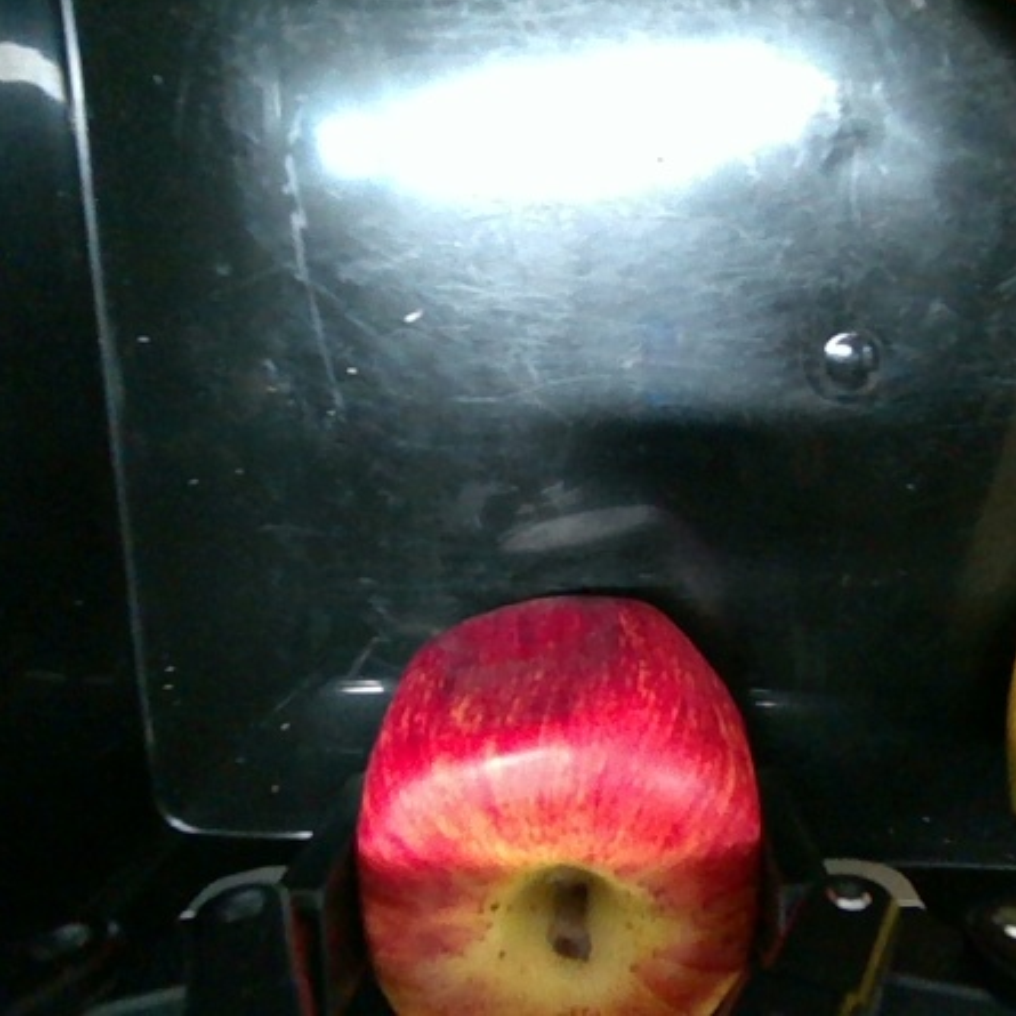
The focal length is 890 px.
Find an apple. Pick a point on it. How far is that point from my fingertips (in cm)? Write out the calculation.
Where the fingertips would meet: at (570, 812), depth ~ 16.4 cm
Apple: at (560, 832), depth ~ 12.0 cm
Ahead = object depth - fingertip depth = 12.0 - 16.4 = -4.4 cm
Right of the fingertips ~ 0.1 cm
Down from the fingertips ~ -1.4 cm
Total distance = sqrt(ahead**2 + right**2 + down**2) = sqrt((-4.4)**2 + 0.1**2 + (-1.4)**2) = 4.6 cm
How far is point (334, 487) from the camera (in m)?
0.180
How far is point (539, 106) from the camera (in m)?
0.162
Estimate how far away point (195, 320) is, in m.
0.175
